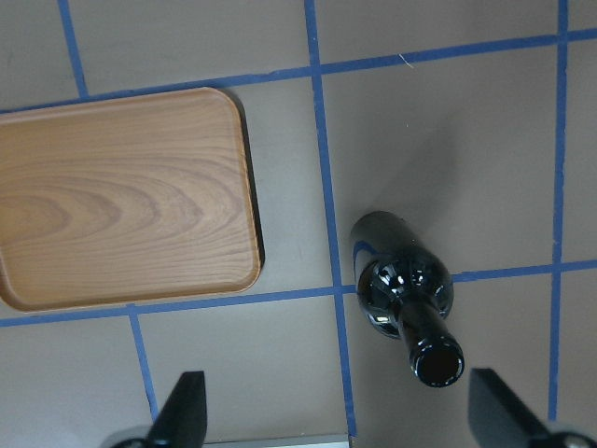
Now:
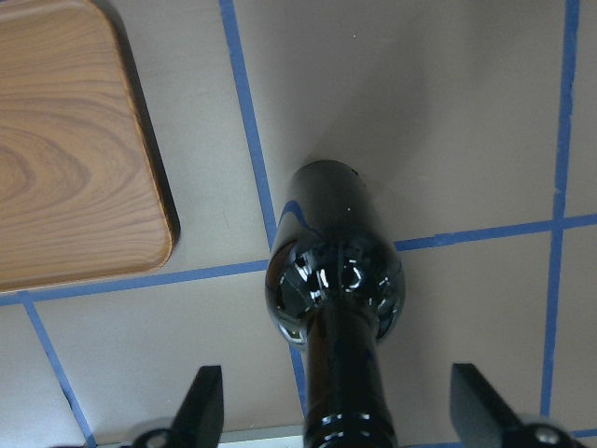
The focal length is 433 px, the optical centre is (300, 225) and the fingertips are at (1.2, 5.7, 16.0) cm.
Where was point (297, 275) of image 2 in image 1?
[381, 282]
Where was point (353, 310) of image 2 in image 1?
[424, 300]
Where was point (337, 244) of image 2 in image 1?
[407, 260]
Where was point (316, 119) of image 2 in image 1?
[376, 182]
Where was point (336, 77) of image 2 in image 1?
[392, 152]
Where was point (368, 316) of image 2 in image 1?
[434, 304]
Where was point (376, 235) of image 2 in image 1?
[433, 256]
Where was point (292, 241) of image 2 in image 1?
[374, 261]
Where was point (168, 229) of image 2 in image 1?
[258, 258]
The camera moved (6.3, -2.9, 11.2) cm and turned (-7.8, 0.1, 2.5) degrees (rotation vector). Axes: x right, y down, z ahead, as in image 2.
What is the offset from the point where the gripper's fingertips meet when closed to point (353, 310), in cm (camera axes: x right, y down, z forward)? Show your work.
In image 1: (424, 300)
Lens distortion: small
Corrected for the turn = (424, 300) rotated by (7.8, -0.1, -2.5) degrees = (423, 235)
Parallax in y = 235 - 310 = -75 px
Pixels from centre = 235 - 225 = 10 px
Depth = (focal length × move down - pixels from centre × move ahead) / parallax = (433 × (-2.9) - 10 × 11.2) / (-75) = (-1255.7 - 112) / (-75) = -1367.7 / (-75) = 18.2 cm
Right of the camera = (x - centre x) × depth / focal length = (353 - 300) × 18.2 / 433 = 2.2 cm
Down from the camera = (y - centre y) × depth / focal length = (310 - 225) × 18.2 / 433 = 3.6 cm
From the fingertips = (right, down, depth) - fingertips = (2.2, 3.6, 18.2) - (1.2, 5.7, 16.0) = (1.0, -2.1, 2.2) cm
Between the fingers? no
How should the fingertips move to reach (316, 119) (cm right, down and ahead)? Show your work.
In image 1: (376, 182)
Lens distortion: small
Corrected for the turn = (376, 182) rotated by (7.8, -0.1, -2.5) degrees = (374, 118)
Parallax in x = 374 - 316 = 58 px
Pixels from centre = 374 - 300 = 74 px
Depth = (focal length × move right - pixels from centre × move ahead) / parallax = (433 × 6.3 - 74 × 11.2) / 58 = (2727.9 - 828.8) / 58 = 1899.1 / 58 = 32.7 cm
Right of the camera = (x - centre x) × depth / focal length = (316 - 300) × 32.7 / 433 = 1.2 cm
Down from the camera = (y - centre y) × depth / focal length = (119 - 225) × 32.7 / 433 = -8.0 cm
From the fingertips = (right, down, depth) - fingertips = (1.2, -8.0, 32.7) - (1.2, 5.7, 16.0) = (0.0, -13.7, 16.7) cm
Between the fingers? no
